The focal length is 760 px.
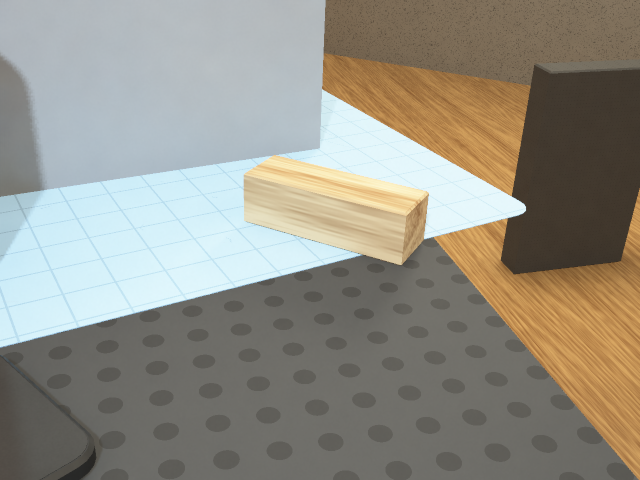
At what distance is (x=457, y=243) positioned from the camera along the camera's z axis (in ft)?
6.938

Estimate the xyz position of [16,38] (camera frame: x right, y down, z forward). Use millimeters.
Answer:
(-150, -99, 374)

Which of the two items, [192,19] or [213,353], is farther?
[192,19]

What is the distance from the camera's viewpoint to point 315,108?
0.468m

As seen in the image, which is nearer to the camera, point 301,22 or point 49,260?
point 49,260

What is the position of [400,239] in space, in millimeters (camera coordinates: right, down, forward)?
(37, 0, 348)

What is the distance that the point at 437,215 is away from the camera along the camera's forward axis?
0.404m

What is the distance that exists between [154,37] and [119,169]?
0.077 m

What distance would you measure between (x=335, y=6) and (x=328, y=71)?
390mm

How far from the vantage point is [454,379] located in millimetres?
283

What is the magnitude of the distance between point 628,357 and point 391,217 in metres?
1.504

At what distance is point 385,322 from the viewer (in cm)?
31.5

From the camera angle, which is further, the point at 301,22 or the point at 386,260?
the point at 301,22

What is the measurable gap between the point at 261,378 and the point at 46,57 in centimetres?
21.3

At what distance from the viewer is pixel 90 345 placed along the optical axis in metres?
0.294

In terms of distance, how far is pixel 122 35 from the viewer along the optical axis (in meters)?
0.396

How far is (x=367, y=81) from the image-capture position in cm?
345.5
